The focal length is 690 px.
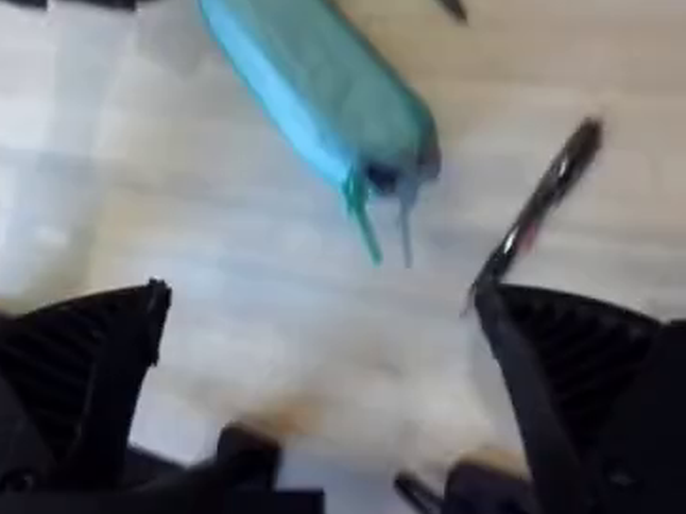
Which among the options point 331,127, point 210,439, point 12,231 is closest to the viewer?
point 331,127

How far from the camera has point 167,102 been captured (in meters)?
0.56

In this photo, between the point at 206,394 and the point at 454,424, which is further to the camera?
the point at 206,394

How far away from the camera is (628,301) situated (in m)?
0.41

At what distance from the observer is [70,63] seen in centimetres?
60.1

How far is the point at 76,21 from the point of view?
0.60 m

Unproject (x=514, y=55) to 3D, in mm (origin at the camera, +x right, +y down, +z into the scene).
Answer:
(110, -129, 443)

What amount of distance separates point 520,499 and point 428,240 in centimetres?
16.7

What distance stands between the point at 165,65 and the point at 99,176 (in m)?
0.11

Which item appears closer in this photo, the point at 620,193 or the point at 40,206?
the point at 620,193

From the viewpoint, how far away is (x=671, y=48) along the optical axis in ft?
1.33

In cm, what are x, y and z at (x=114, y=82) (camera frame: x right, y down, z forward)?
(-19.6, -15.0, 58.0)

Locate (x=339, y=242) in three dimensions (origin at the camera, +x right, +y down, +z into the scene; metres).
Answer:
(-0.003, -0.010, 0.487)

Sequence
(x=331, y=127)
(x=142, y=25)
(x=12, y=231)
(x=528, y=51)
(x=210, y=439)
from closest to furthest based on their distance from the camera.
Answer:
(x=331, y=127) < (x=528, y=51) < (x=210, y=439) < (x=142, y=25) < (x=12, y=231)

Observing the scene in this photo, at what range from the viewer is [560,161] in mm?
422

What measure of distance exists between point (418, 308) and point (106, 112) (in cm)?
32.1

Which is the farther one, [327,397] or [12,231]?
[12,231]

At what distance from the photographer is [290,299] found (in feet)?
1.65

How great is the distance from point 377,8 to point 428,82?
6.9 cm

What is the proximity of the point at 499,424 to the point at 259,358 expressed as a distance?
0.18m

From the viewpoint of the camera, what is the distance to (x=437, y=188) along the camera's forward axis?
0.46 m

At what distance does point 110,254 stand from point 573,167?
14.59 inches

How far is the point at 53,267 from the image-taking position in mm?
599
